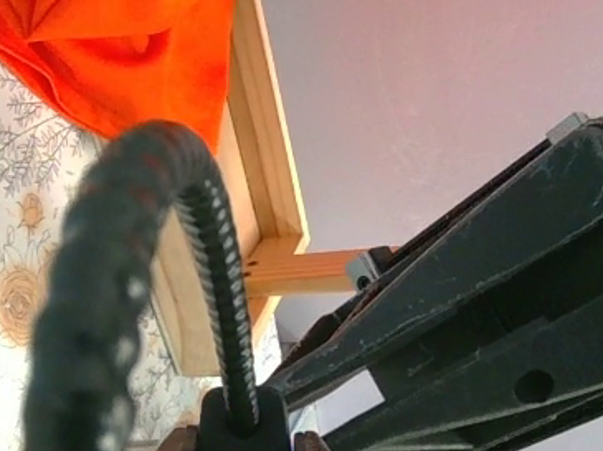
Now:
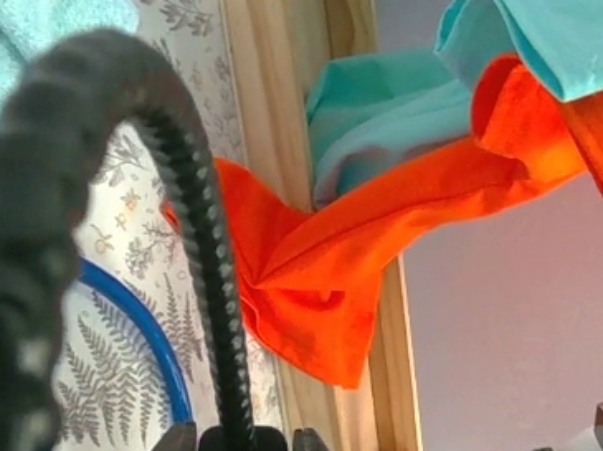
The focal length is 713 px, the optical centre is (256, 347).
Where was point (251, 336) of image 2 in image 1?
[52, 111]
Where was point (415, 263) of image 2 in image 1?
out of view
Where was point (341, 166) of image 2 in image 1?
out of view
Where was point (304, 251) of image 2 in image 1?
out of view
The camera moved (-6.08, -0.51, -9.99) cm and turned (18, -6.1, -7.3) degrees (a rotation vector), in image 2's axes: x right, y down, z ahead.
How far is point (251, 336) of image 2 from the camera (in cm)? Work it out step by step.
In image 1: (52, 111)
Lens distortion: small
Without the rotation = (52, 111) rotated by (-18, 6.1, 7.3) degrees = (156, 328)
Shift in x = 156 - 251 = -95 px
Pixels from centre = 156 - 256 = -100 px
Depth = (focal length * move right - pixels from centre * move ahead) / shift = (713 * (-6.08) - (-100) * (-9.99)) / (-95) = (-4335.04 - 999) / (-95) = -5334.04 / (-95) = 56.1 cm
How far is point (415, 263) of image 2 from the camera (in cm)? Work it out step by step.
In image 1: out of view, so can't triangulate
Estimated depth: about 84.4 cm
